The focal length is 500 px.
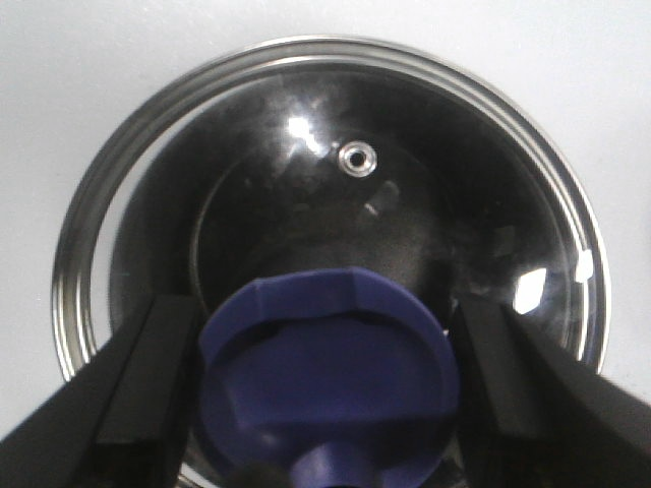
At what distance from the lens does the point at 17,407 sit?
0.269 meters

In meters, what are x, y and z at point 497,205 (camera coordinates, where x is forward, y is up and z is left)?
(0.232, 0.008, -0.079)

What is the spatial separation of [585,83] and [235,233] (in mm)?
195

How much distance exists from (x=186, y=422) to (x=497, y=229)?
17.8 centimetres

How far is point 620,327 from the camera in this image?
0.280m

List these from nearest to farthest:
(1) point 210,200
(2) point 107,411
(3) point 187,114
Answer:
1. (2) point 107,411
2. (3) point 187,114
3. (1) point 210,200

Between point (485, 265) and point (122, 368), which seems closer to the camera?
point (122, 368)

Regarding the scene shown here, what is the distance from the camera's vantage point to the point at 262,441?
0.324 feet

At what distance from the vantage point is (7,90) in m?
0.251

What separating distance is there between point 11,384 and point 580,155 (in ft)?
1.063

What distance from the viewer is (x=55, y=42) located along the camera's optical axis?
0.818 feet

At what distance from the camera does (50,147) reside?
0.837 ft

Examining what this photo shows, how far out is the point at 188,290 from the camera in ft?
0.794

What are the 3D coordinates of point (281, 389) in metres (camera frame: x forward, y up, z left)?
(0.099, -0.033, 0.009)

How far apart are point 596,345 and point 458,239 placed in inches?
2.92

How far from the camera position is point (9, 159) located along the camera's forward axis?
0.255 metres

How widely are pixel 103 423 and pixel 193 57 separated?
0.688 ft

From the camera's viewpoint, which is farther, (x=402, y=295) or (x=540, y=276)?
(x=540, y=276)

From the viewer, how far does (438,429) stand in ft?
0.326

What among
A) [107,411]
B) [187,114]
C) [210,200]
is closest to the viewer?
[107,411]

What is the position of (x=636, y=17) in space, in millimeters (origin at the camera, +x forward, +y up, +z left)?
(259, 106, -159)

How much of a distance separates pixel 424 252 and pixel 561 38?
13.0cm

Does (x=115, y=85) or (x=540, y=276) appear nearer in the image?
(x=540, y=276)
